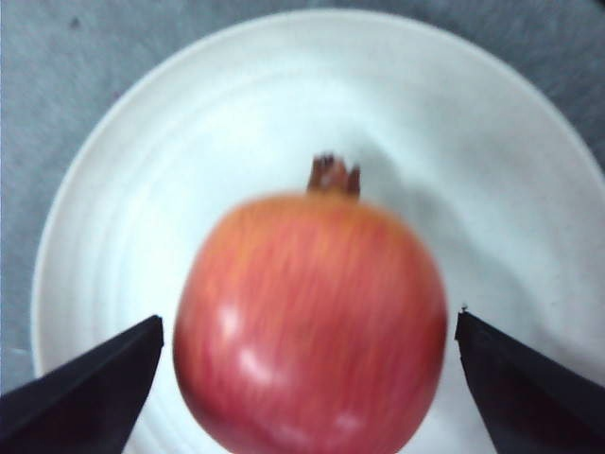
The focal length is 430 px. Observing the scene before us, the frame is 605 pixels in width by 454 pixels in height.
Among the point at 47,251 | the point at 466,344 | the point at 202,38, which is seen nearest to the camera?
the point at 466,344

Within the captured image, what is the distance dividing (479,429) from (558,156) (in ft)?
0.328

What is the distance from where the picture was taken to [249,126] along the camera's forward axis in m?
0.168

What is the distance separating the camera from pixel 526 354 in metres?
0.097

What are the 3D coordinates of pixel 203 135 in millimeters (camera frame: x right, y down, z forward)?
(-42, -35, 168)

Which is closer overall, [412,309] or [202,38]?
[412,309]

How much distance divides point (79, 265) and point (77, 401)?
3.84 inches

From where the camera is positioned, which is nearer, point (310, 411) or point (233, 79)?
point (310, 411)

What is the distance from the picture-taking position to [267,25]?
0.495 ft

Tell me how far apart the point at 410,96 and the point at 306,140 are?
0.139ft

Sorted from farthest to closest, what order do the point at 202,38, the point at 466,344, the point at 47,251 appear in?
the point at 202,38 > the point at 47,251 > the point at 466,344

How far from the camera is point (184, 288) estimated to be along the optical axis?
0.341 ft

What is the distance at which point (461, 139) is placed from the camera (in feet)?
0.520

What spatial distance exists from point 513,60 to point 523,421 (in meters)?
0.128

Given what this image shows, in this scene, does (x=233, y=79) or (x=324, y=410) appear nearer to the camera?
(x=324, y=410)

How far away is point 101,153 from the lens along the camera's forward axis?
0.521 ft

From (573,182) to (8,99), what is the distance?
23.8 cm

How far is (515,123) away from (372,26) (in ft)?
0.203

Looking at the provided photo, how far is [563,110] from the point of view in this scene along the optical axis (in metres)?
0.154

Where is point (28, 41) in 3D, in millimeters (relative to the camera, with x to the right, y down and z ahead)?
(-129, -84, 195)

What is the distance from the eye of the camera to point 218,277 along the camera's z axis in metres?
0.095

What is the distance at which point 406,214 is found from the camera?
16.0cm

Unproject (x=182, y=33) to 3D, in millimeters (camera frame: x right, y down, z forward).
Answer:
(-54, -82, 183)
